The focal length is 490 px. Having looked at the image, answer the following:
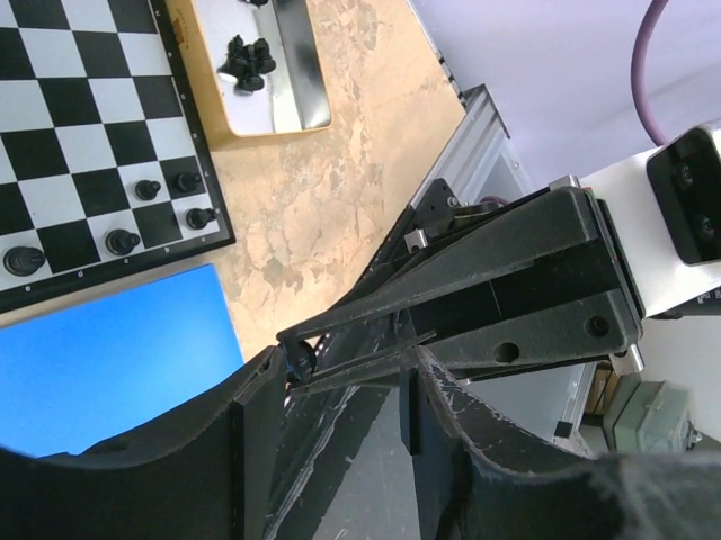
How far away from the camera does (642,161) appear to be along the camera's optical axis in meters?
0.173

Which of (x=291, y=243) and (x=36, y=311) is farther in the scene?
(x=291, y=243)

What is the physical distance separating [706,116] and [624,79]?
11.0 cm

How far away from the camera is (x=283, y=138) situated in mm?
453

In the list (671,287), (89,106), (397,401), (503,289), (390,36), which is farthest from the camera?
(390,36)

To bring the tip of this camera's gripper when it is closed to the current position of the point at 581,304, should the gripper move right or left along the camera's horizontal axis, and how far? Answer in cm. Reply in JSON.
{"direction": "right", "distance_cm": 8.0}

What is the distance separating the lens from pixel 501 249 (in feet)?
0.587

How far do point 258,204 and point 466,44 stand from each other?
42.9cm

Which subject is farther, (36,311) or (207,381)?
(207,381)

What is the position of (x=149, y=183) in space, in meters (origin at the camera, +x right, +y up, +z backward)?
(-0.159, 0.065, -0.368)

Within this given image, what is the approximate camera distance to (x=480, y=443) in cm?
7.4

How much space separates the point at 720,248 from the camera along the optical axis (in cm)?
14.8

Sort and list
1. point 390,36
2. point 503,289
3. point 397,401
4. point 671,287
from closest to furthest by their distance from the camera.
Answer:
1. point 671,287
2. point 503,289
3. point 397,401
4. point 390,36

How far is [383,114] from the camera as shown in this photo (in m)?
0.584

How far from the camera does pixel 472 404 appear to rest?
0.314 ft

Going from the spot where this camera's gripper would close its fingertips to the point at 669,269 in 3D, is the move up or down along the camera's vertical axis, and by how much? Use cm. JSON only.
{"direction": "up", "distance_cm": 2.7}

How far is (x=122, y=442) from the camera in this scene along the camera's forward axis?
0.076m

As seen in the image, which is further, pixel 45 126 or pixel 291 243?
pixel 291 243

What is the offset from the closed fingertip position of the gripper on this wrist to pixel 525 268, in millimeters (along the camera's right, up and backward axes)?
(69, 27, -43)

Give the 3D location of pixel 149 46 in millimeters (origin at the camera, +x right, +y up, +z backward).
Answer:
(-163, 172, -377)

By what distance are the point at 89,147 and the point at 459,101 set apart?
0.510 metres

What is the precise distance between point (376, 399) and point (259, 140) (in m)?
0.301

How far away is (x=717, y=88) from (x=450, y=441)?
0.680 m

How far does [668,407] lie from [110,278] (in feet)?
7.486

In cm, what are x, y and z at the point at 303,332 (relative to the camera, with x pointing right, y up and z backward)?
(-2.1, -2.3, -17.9)

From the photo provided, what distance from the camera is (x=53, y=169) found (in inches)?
12.95

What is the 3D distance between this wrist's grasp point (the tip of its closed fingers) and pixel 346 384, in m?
0.037
